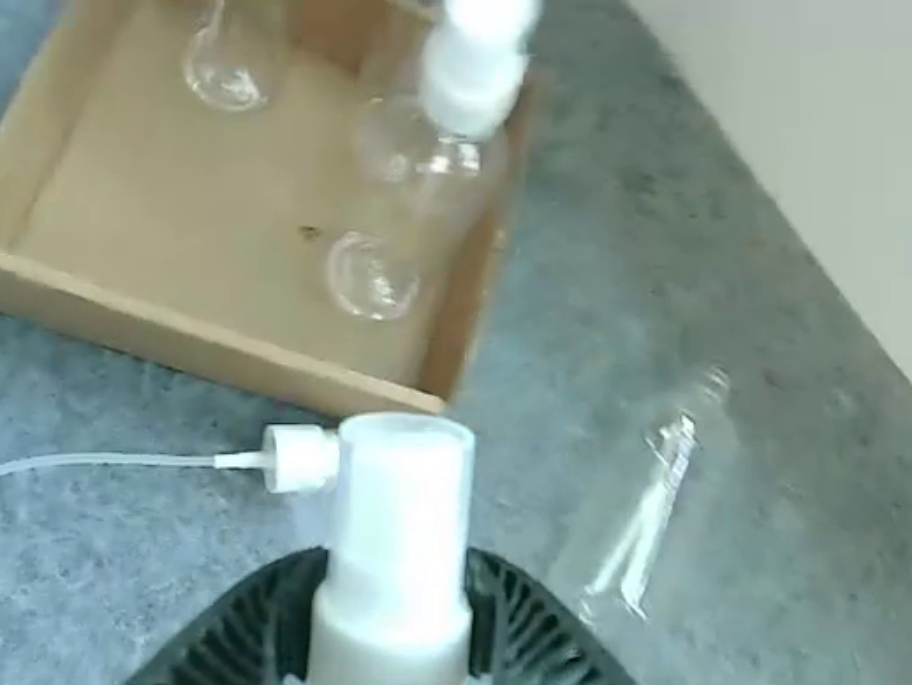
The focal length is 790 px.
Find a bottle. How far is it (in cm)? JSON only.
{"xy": [236, 60], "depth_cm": 30.8}
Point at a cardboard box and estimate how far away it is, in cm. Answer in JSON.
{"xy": [141, 220], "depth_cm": 28.0}
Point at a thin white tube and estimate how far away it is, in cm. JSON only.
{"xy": [76, 458], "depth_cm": 25.1}
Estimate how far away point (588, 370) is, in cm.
32.2
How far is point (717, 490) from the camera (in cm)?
32.4
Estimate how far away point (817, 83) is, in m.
0.334
